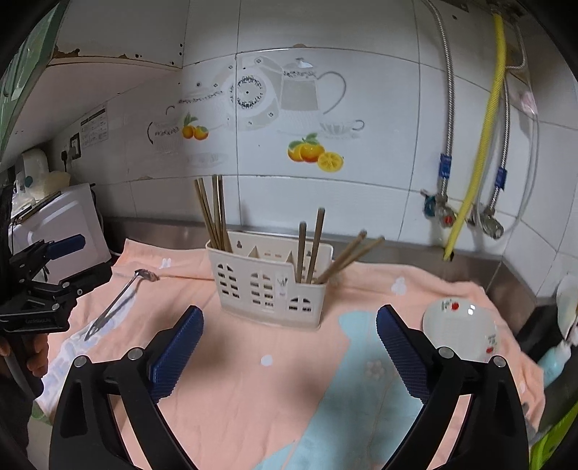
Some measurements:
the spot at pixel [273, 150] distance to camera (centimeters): 37.7
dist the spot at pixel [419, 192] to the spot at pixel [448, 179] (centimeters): 7.1
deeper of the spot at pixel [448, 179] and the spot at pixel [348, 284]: spot at pixel [348, 284]
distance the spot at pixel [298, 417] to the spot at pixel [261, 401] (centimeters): 5.8
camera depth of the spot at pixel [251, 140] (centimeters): 37.3
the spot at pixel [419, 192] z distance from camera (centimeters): 35.9
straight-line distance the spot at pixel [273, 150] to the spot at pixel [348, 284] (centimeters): 30.2
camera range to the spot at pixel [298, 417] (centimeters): 23.3
